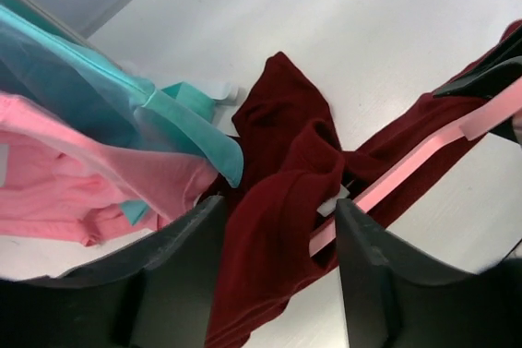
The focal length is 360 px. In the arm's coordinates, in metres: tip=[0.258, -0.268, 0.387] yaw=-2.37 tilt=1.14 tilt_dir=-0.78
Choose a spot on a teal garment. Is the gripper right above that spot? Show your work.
Teal garment: pixel (138, 112)
Going straight down, the gripper lands at: (300, 241)
Error right in the image: about -0.126 m
Error up in the image: about 0.094 m
Image right, in the arm's axes = (cos(yaw), sin(yaw)) = (cos(-2.37), sin(-2.37)) = (-0.717, -0.697)
Image up, in the arm's axes = (-sin(yaw), cos(yaw)) = (0.697, -0.717)
Move = error right * image right + error up * image up = -0.126 * (-0.717, -0.697) + 0.094 * (0.697, -0.717) = (0.156, 0.020) m
Goal = tip + move = (0.258, -0.268) + (0.156, 0.020) = (0.414, -0.248) m
Distance to move = sqrt(0.156^2 + 0.020^2) = 0.157 m
Lined up (within 0.02 m)? 0.157 >= 0.02, so no
